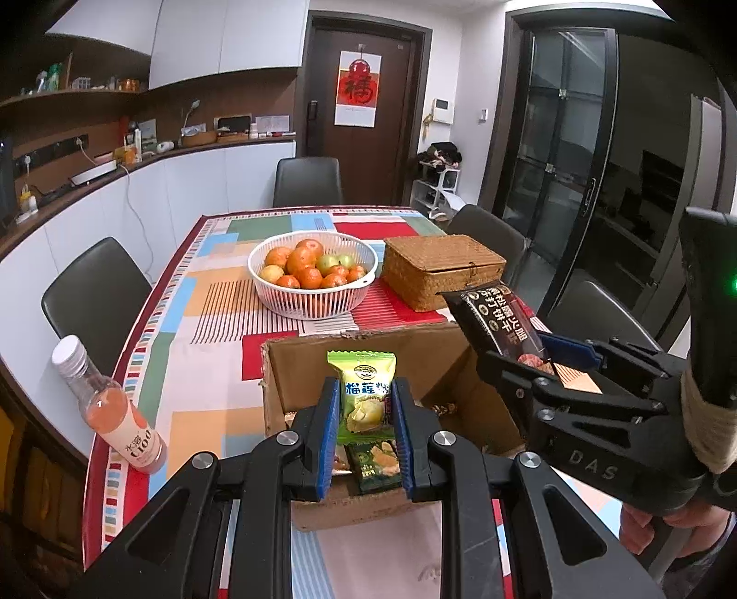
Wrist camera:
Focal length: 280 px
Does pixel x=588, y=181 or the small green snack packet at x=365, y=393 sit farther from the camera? Pixel x=588, y=181.
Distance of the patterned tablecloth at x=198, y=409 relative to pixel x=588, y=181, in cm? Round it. Roughly 171 cm.
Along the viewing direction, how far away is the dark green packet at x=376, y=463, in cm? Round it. Roughly 27 cm.
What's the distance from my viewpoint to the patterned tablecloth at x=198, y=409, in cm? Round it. Roughly 33 cm.
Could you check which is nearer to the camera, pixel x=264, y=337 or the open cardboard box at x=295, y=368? The open cardboard box at x=295, y=368.
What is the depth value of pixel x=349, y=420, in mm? Roughly 111 mm.
